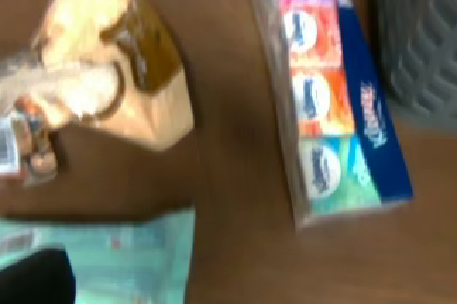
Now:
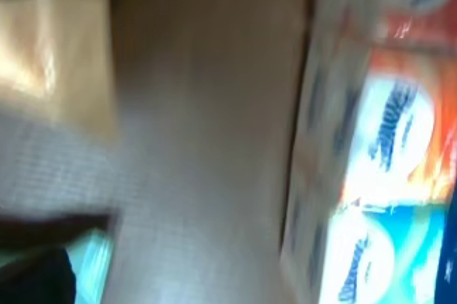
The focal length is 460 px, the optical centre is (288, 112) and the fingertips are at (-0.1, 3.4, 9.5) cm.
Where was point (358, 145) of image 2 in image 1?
[298, 109]
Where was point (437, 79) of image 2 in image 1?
[322, 75]
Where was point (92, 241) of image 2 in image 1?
[179, 214]
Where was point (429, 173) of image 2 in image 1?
[339, 117]
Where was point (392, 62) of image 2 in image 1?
[300, 71]
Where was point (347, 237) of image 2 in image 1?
[308, 150]
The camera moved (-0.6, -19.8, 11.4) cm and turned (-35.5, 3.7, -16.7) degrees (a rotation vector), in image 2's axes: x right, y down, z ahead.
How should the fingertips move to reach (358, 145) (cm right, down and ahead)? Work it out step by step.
Same point in image 1: (298, 109)
Lens distortion: small
Corrected for the turn = (298, 109) rotated by (35.5, -3.7, 16.7) degrees = (316, -216)
Parallax in y = -216 − 145 = -361 px
Pixels from centre = -216 − 112 = -328 px
Depth = (focal length × move down − pixels from centre × move ahead) ÷ parallax = (460 × (-19.8) − (-328) × 11.4) ÷ (-361) = (-9108 − (-3739.2)) ÷ (-361) = -5368.8 ÷ (-361) = 14.9 cm
Right of the camera = (x − centre x) × depth ÷ focal length = (358 − 288) × 14.9 ÷ 460 = 2.3 cm
Down from the camera = (y − centre y) × depth ÷ focal length = (145 − 112) × 14.9 ÷ 460 = 1.1 cm
Offset = (right, down, depth) − fingertips = (2.3, 1.1, 14.9) − (-0.1, 3.4, 9.5) = (2.4, -2.3, 5.4) cm
Between the fingers? no
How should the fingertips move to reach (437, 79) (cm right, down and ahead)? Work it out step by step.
Same point in image 1: (322, 75)
Lens distortion: small
Corrected for the turn = (322, 75) rotated by (35.5, -3.7, 16.7) degrees = (360, -257)
Parallax in y = -257 − 79 = -336 px
Pixels from centre = -257 − 112 = -369 px
Depth = (focal length × move down − pixels from centre × move ahead) ÷ parallax = (460 × (-19.8) − (-369) × 11.4) ÷ (-336) = (-9108 − (-4206.6)) ÷ (-336) = -4901.4 ÷ (-336) = 14.6 cm
Right of the camera = (x − centre x) × depth ÷ focal length = (437 − 288) × 14.6 ÷ 460 = 4.7 cm
Down from the camera = (y − centre y) × depth ÷ focal length = (79 − 112) × 14.6 ÷ 460 = -1.0 cm
Offset = (right, down, depth) − fingertips = (4.7, -1.0, 14.6) − (-0.1, 3.4, 9.5) = (4.8, -4.4, 5.1) cm
Between the fingers? no
